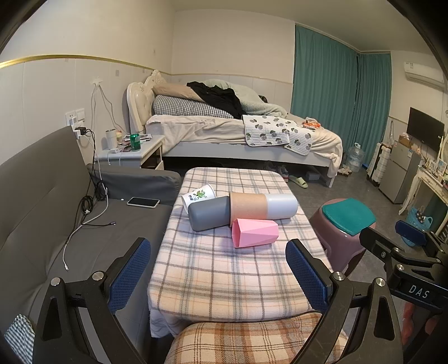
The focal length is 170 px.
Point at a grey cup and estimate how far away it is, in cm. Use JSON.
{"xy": [208, 213], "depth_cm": 39.6}
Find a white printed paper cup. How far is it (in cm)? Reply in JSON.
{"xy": [199, 194], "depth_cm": 45.1}
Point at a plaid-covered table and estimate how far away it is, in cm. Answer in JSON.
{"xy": [224, 268], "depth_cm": 32.6}
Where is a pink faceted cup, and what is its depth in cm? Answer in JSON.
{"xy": [255, 233], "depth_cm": 34.8}
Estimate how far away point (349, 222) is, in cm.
50.9
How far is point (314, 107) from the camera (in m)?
2.580
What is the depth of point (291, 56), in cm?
209.5
